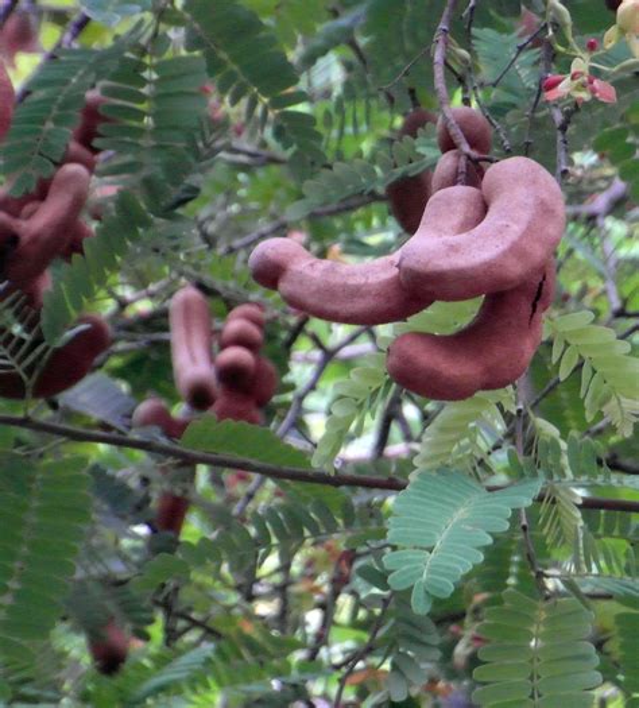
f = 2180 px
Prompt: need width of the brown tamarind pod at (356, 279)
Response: 1 in

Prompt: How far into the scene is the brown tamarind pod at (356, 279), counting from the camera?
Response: 33 in

